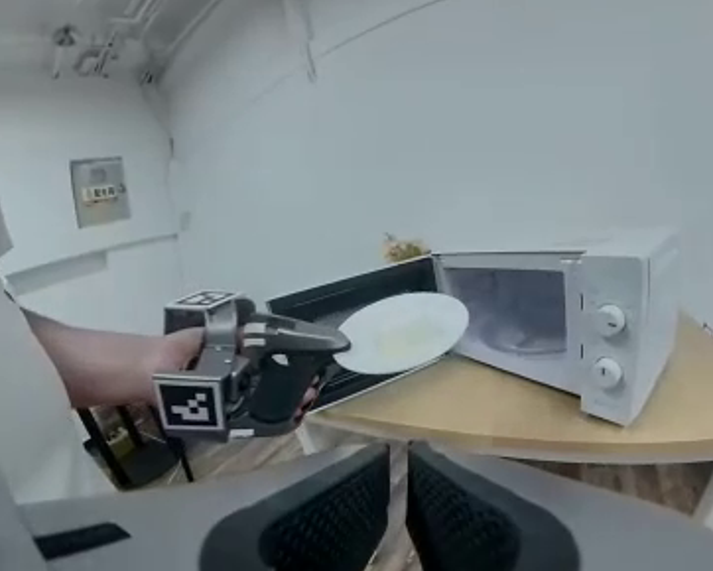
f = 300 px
1. Estimate the real-world distance between the plate at pixel [402, 329] and the table at pixel [556, 412].
Approximately 0.313 meters
2. Distance between the spot at [296, 359] and the spot at [652, 160] please
Approximately 1.420 meters
3. Is the table at pixel [556, 412] set back farther from the camera than the plate at pixel [402, 329]?
Yes
